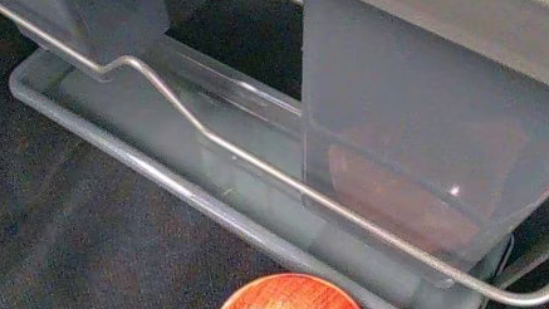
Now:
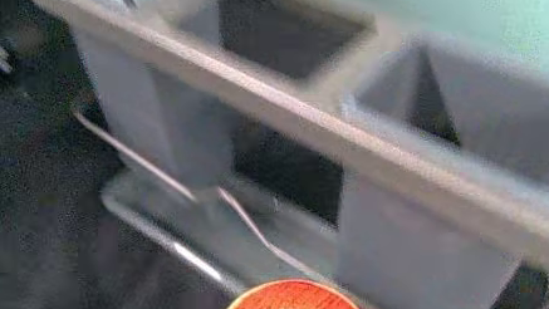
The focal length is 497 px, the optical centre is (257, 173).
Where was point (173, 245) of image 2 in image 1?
[101, 140]
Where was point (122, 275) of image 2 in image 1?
[43, 181]
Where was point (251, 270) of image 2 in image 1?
[203, 165]
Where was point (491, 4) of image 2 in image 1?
out of view
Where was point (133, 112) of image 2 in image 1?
out of view
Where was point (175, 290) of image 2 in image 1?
[110, 196]
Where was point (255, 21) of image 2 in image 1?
out of view
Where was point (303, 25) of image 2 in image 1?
out of view
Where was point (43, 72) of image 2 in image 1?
out of view
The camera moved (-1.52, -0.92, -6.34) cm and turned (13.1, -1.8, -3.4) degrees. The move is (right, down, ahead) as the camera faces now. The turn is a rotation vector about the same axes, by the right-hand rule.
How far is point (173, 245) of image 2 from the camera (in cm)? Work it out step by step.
Match in image 1: (101, 140)
Lens distortion: small
With the camera's turn undone = (101, 140) rotated by (-13.1, 1.8, 3.4) degrees = (116, 245)
Disparity in x = 116 − 173 = -57 px
Pixels from centre = 116 − 257 = -141 px
Depth = (focal length × move right − pixels from centre × move ahead) ÷ disparity = (497 × (-1.52) − (-141) × (-6.34)) ÷ (-57) = (-755.44 − 893.94) ÷ (-57) = -1649.38 ÷ (-57) = 28.9 cm
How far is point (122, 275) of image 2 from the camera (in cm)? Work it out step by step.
Match in image 1: (43, 181)
Lens distortion: small
With the camera's turn undone = (43, 181) rotated by (-13.1, 1.8, 3.4) degrees = (52, 284)
Disparity in x = 52 − 122 = -70 px
Pixels from centre = 52 − 257 = -205 px
Depth = (focal length × move right − pixels from centre × move ahead) ÷ disparity = (497 × (-1.52) − (-205) × (-6.34)) ÷ (-70) = (-755.44 − 1299.7) ÷ (-70) = -2055.14 ÷ (-70) = 29.4 cm
